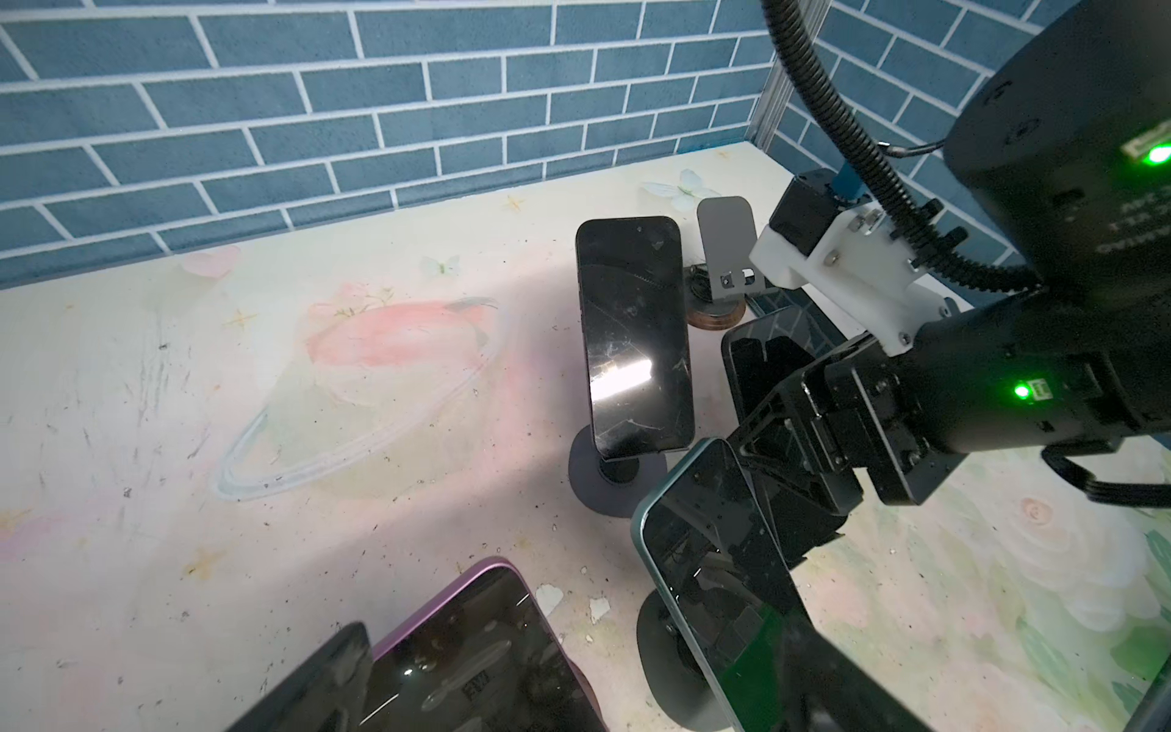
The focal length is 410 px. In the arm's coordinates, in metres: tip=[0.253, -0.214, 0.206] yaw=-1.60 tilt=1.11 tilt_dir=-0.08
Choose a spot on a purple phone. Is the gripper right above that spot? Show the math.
Purple phone: at (473, 669)
Where the gripper would land: (539, 677)
Error right in the picture ≈ -0.025 m
Error up in the picture ≈ 0.001 m
Picture right, in the arm's axes = (cos(yaw), sin(yaw)) = (cos(-1.60), sin(-1.60)) = (-0.029, -1.000)
Picture up, in the arm's axes = (-sin(yaw), cos(yaw)) = (1.000, -0.029)
Move = error right · picture right + error up · picture up = -0.025 · (-0.029, -1.000) + 0.001 · (1.000, -0.029) = (0.002, 0.025) m
Goal = tip + move = (0.253, -0.214) + (0.002, 0.025) = (0.255, -0.189) m
Length of the move = √(0.002² + 0.025²) = 0.025 m
Lined up (within 0.02 m)? 0.025 ≥ 0.02, so no
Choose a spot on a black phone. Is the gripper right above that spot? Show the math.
Black phone: at (628, 250)
Where the gripper would land: (539, 677)
Error right in the picture ≈ 0.048 m
Error up in the picture ≈ 0.220 m
Picture right, in the arm's axes = (cos(yaw), sin(yaw)) = (cos(-1.60), sin(-1.60)) = (-0.029, -1.000)
Picture up, in the arm's axes = (-sin(yaw), cos(yaw)) = (1.000, -0.029)
Move = error right · picture right + error up · picture up = 0.048 · (-0.029, -1.000) + 0.220 · (1.000, -0.029) = (0.219, -0.054) m
Goal = tip + move = (0.253, -0.214) + (0.219, -0.054) = (0.472, -0.268) m
Length of the move = √(0.219² + (-0.054)²) = 0.226 m
Lined up (within 0.02 m)? 0.226 ≥ 0.02, so no
